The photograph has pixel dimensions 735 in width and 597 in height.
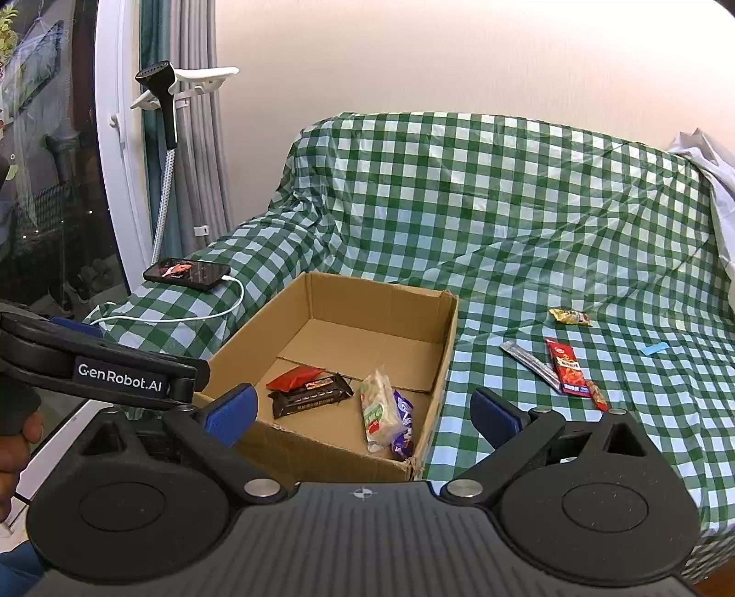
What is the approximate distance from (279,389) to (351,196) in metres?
0.557

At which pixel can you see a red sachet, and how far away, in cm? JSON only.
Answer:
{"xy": [568, 368], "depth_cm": 54.2}

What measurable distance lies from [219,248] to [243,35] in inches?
33.84

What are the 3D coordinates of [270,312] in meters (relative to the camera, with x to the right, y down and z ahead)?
(-0.147, 0.008, 0.530)

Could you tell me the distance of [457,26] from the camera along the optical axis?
0.702 meters

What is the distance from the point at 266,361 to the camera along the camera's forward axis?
1.757 feet

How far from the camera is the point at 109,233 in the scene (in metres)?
0.986

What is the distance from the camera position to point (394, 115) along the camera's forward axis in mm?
781

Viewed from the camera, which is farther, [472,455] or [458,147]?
[458,147]

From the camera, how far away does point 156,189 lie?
901 mm

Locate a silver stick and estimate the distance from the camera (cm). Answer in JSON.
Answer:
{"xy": [533, 365], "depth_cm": 56.2}

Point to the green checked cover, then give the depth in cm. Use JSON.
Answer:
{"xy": [528, 221], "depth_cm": 73.7}

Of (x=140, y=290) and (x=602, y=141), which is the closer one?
(x=140, y=290)

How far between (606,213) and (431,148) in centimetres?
46.7

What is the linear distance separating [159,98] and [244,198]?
0.537 metres

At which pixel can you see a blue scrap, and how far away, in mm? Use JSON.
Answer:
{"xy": [655, 348], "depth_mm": 565}

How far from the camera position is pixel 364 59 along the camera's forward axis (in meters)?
0.824

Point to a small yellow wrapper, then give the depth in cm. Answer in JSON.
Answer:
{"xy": [570, 317], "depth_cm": 65.4}

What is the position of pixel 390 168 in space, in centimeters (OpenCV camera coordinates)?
(6.6, -34.9, 81.1)

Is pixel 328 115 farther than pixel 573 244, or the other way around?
pixel 328 115

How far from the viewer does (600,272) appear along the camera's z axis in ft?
2.237

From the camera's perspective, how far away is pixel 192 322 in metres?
0.470
